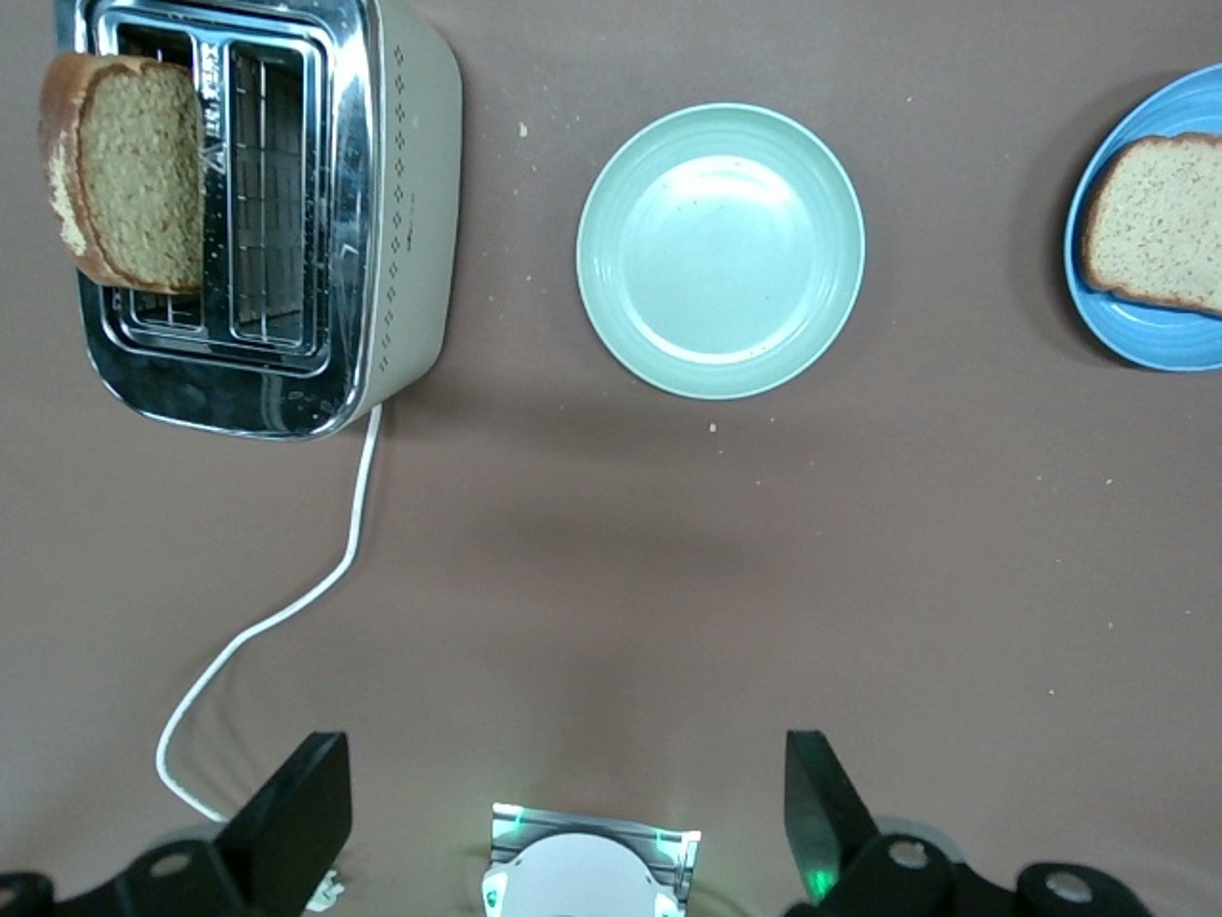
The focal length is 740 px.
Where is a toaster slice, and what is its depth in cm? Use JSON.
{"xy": [132, 170], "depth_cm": 33.8}
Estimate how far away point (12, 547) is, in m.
0.629
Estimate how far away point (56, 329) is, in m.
0.569
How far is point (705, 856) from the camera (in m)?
0.700
